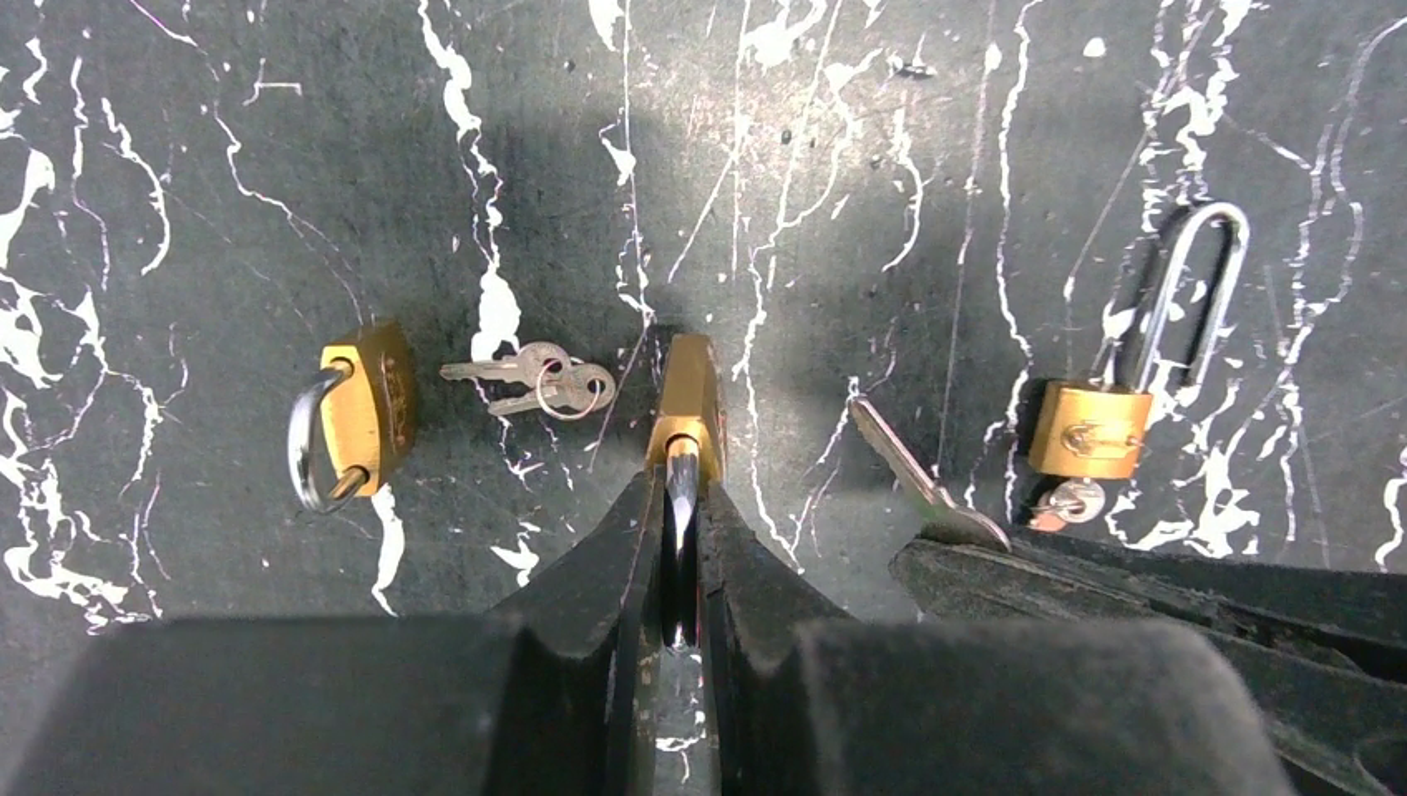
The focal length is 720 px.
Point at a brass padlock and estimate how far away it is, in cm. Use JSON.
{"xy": [359, 393], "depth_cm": 16.0}
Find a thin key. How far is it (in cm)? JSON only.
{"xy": [520, 365], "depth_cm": 19.1}
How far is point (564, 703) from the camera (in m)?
0.05
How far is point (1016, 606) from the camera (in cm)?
12.4
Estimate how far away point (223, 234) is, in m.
0.18
